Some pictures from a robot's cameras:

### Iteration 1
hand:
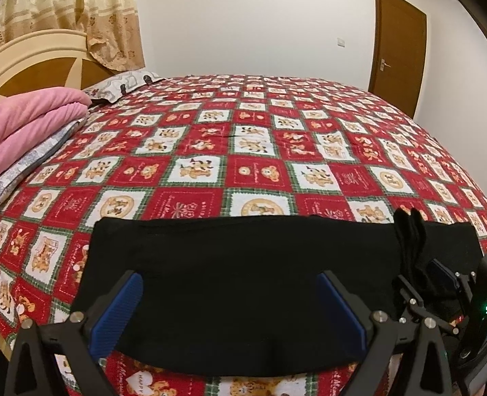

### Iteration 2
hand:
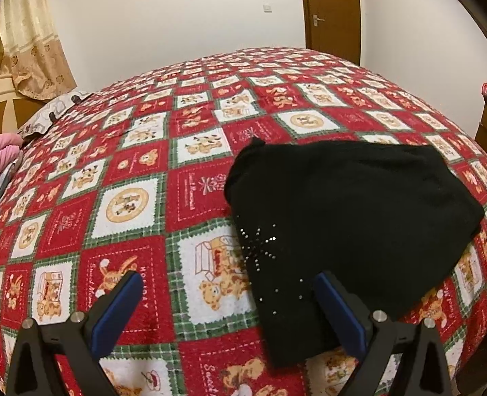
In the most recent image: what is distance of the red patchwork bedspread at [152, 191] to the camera 8.7 in.
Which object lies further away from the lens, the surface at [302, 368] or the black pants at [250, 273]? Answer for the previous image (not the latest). The black pants at [250, 273].
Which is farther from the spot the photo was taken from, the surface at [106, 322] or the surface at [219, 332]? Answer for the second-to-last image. The surface at [219, 332].
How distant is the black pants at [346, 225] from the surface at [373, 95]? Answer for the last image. 19.7 in.
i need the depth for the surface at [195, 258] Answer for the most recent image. 6.3 in.
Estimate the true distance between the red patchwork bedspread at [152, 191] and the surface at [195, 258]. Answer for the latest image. 4.1 in.
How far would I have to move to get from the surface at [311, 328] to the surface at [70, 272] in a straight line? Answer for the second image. 8.6 in.
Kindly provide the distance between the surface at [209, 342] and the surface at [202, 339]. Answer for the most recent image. 0.2 in.
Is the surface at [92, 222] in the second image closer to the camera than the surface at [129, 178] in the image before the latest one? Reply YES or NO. YES.
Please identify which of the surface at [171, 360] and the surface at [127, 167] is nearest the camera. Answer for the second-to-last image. The surface at [171, 360].
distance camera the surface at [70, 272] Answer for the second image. 5.7 in.
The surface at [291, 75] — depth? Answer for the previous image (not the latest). 77.1 in.
